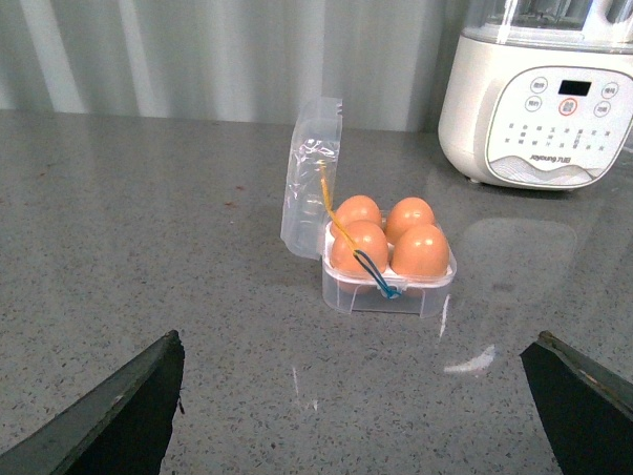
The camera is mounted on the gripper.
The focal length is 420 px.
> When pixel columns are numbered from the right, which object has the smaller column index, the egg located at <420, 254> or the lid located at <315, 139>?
the egg
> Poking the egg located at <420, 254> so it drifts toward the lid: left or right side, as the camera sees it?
right
